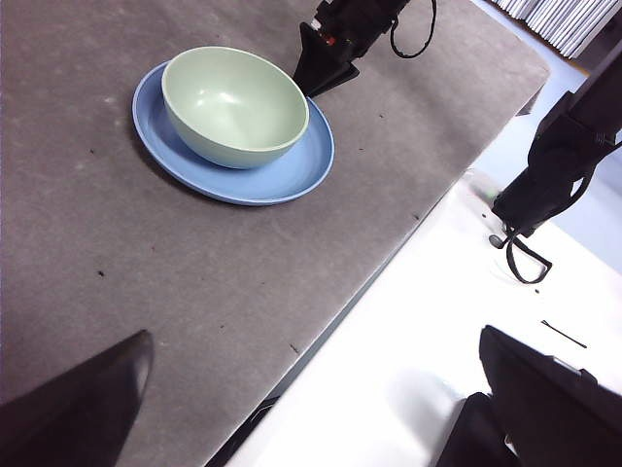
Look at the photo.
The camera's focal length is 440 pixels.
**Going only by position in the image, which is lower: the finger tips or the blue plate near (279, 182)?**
the finger tips

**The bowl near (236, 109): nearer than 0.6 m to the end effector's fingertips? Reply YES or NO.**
YES

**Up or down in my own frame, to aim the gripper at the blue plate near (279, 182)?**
down

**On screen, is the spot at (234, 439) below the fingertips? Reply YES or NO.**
YES

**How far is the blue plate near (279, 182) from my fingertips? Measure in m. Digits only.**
0.338

